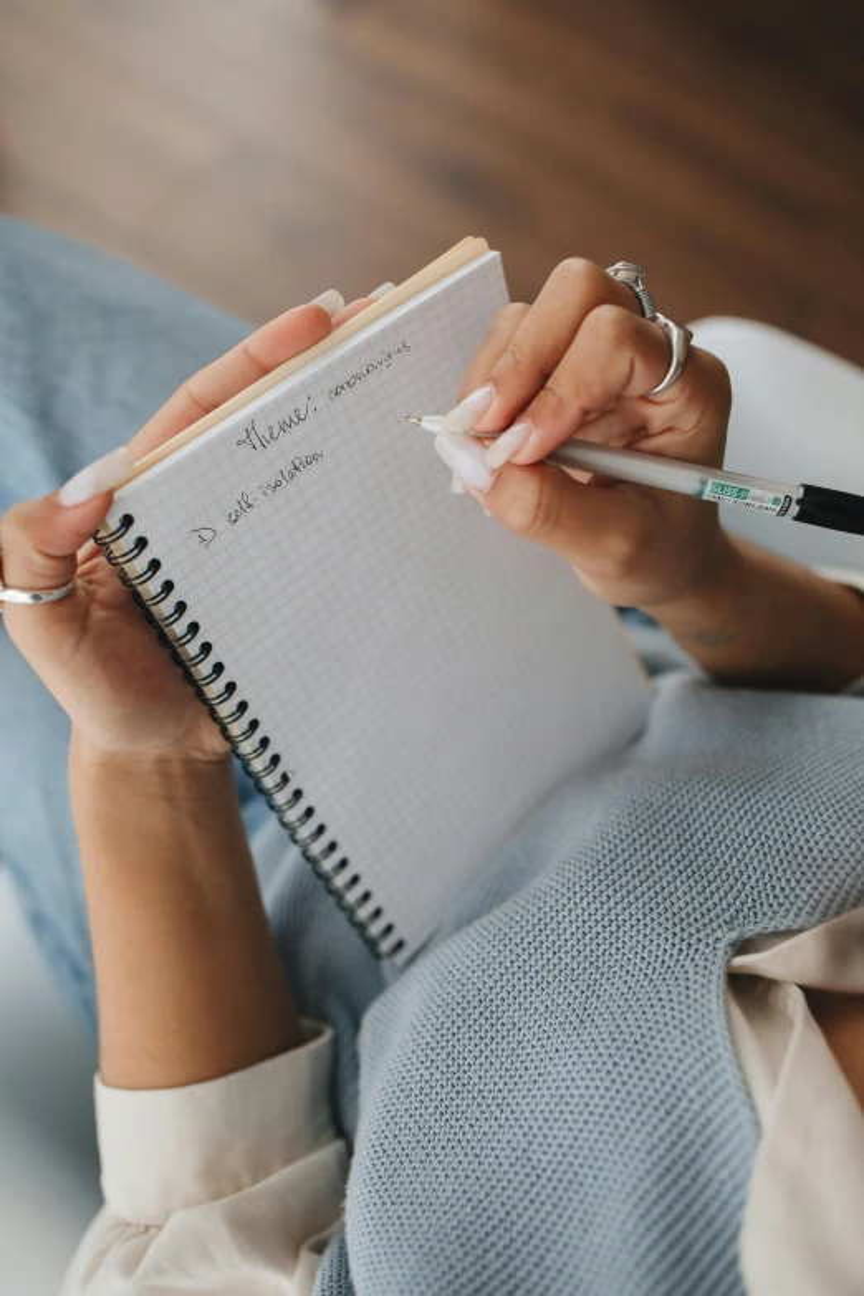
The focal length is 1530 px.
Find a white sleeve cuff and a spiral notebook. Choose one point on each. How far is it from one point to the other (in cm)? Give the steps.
White sleeve cuff: at (214, 1132), depth ≈ 52.4 cm
Spiral notebook: at (374, 613), depth ≈ 51.5 cm
Gap across the image ≈ 18.6 cm
Depth gap = 52.4 - 51.5 = 0.9 cm
Straight-line distance = sqrt(gap across the image^2 + depth gap^2) = sqrt(18.6^2 + 0.9^2) = 18.6 cm
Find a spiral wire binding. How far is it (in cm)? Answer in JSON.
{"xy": [245, 735], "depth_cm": 49.6}
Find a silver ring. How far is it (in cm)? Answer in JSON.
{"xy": [674, 350], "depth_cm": 48.7}
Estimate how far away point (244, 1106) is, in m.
0.53
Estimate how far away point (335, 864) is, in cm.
53.8
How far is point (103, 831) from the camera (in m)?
0.54
